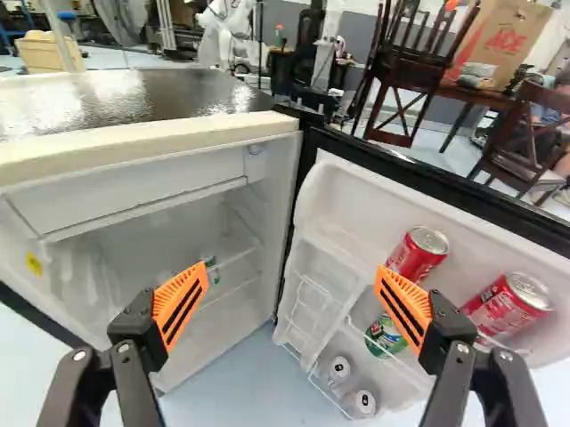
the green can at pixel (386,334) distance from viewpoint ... 389 millimeters
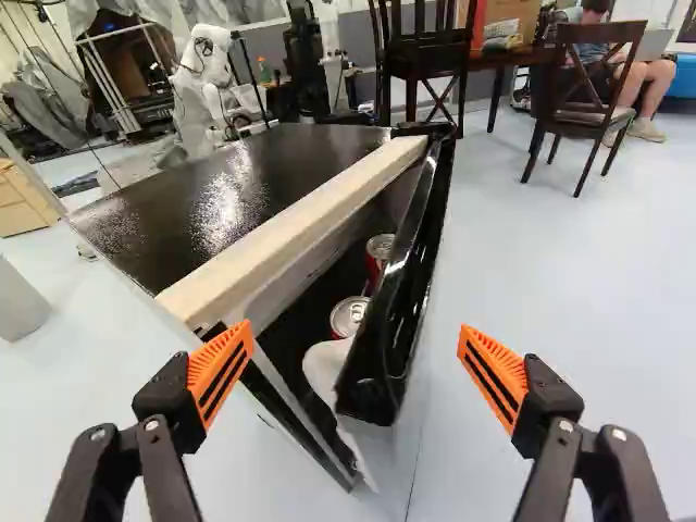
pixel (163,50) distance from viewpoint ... 3535 millimeters
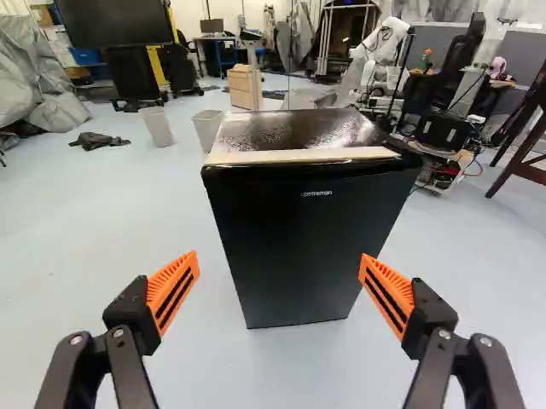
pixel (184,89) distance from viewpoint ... 4428 millimeters
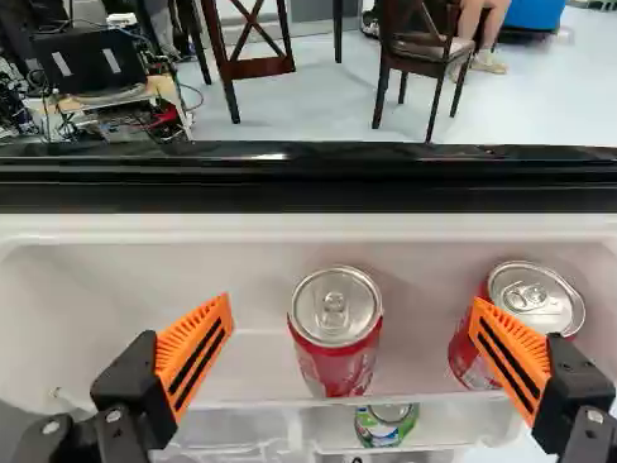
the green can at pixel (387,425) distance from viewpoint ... 280 millimeters
